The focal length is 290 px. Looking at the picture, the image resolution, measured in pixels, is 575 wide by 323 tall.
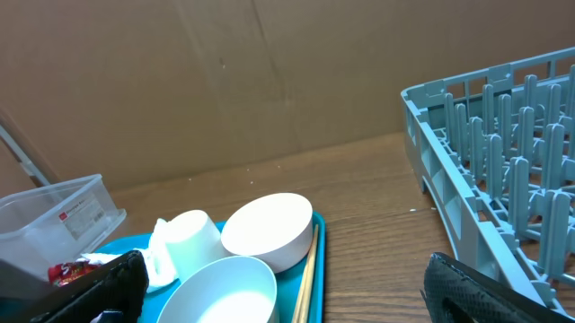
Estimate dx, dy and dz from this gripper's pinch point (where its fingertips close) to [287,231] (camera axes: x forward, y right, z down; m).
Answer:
(0.240, 0.004, 0.048)

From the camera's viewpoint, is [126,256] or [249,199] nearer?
[126,256]

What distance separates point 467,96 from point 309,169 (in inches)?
11.60

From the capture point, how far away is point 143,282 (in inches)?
3.72

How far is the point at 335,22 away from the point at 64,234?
0.613m

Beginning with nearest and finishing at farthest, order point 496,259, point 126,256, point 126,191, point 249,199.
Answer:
point 126,256, point 496,259, point 249,199, point 126,191

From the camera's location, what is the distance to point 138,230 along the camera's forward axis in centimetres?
56.4

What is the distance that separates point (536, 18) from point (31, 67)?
3.381ft

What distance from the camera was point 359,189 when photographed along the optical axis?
453 mm

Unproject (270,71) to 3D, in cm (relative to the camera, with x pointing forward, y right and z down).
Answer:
(58.0, -2.8, -17.7)

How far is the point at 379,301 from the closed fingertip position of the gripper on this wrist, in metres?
0.227

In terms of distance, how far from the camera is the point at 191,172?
0.742 m

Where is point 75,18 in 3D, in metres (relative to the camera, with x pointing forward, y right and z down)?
(0.605, -0.438, -0.298)

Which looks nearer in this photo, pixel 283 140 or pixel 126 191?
pixel 283 140

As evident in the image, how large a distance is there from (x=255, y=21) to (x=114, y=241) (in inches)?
18.56

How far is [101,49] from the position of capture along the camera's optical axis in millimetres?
628

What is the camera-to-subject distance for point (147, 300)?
0.371m

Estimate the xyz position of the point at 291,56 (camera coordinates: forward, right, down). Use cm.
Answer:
(55.8, 1.3, -20.0)

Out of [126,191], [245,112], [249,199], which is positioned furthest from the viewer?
[126,191]

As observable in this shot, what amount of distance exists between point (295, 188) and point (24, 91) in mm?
739

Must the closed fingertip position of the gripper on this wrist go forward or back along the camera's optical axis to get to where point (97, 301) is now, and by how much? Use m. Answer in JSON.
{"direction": "back", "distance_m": 0.023}

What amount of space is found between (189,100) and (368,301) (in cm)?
54.0

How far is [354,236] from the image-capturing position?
365mm

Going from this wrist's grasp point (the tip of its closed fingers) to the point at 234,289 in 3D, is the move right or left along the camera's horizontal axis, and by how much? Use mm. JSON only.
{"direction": "left", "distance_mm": 57}

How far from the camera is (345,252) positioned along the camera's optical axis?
347 mm

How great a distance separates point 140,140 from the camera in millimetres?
728

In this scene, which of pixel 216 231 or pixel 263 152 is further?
pixel 263 152
